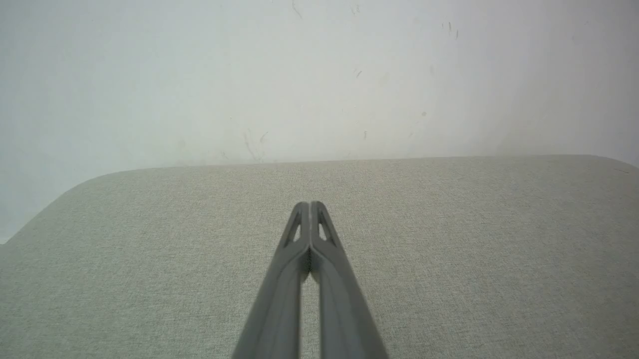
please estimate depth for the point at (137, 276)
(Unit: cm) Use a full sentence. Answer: The camera is separated from the point at (137, 276) by 22.9 centimetres.
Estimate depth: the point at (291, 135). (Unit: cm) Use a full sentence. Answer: The range from the camera to the point at (291, 135) is 54.6 centimetres.
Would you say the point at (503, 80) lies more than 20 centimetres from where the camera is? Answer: yes
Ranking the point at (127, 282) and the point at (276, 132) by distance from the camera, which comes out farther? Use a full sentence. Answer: Of the point at (127, 282) and the point at (276, 132), the more distant from the viewpoint is the point at (276, 132).
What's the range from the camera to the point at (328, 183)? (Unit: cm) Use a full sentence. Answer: Seen from the camera, the point at (328, 183) lies at a depth of 35.8 centimetres.
